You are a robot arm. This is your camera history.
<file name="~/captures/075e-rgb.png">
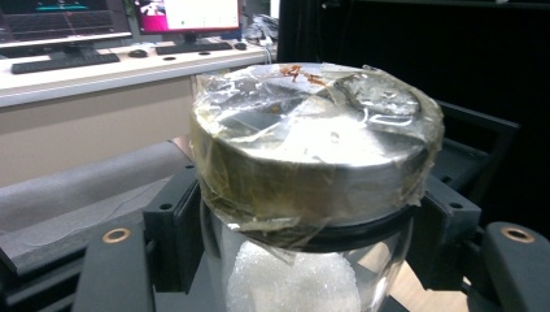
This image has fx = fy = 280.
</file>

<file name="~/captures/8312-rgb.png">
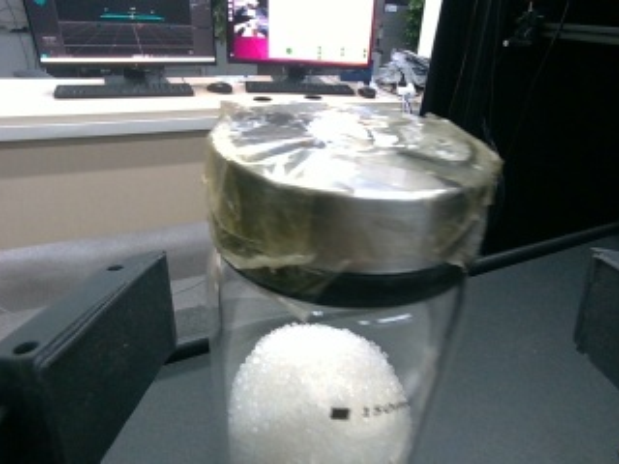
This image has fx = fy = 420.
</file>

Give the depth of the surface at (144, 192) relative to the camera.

Depth: 146.1 cm.

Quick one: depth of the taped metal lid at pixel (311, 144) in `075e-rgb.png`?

Estimated at 5.8 cm.

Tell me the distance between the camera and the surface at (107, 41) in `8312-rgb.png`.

Around 163.8 cm.

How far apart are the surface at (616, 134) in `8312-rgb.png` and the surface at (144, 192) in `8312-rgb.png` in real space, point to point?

About 140.3 cm, straight-line.

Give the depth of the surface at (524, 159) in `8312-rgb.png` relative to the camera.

Roughly 123.3 cm from the viewpoint.

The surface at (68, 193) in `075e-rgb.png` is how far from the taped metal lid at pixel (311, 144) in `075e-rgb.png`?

Roughly 209.1 cm in a straight line.

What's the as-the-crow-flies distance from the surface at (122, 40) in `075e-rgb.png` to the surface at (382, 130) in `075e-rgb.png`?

approx 203.4 cm

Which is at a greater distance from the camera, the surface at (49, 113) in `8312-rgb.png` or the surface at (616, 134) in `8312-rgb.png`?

It's the surface at (49, 113) in `8312-rgb.png`.

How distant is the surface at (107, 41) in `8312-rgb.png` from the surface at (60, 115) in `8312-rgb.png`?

Approximately 50.9 cm.

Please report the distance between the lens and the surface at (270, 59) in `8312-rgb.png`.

Roughly 180.0 cm.

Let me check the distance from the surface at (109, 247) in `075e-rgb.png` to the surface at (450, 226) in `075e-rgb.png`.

I get 8.7 cm.

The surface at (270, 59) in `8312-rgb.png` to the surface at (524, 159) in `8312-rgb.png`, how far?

112.4 cm or so.

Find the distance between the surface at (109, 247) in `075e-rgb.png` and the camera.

6.6 cm from the camera.

